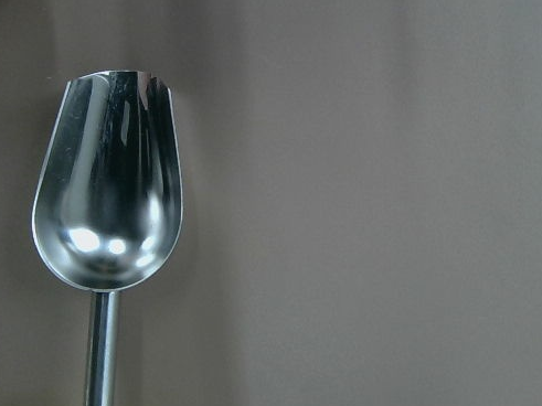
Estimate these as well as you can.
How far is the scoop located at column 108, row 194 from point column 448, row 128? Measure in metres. 0.237
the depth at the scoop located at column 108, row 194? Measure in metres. 0.341
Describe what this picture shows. A shiny metal scoop with a thin handle is on the left side of the view, in front of a plain grey-brown surface.
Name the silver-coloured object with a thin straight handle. It is a metal scoop.
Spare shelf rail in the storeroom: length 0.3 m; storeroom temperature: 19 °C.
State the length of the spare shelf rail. The spare shelf rail is 0.3 m long.
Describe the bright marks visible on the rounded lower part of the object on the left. They are bright white spots of reflected light.
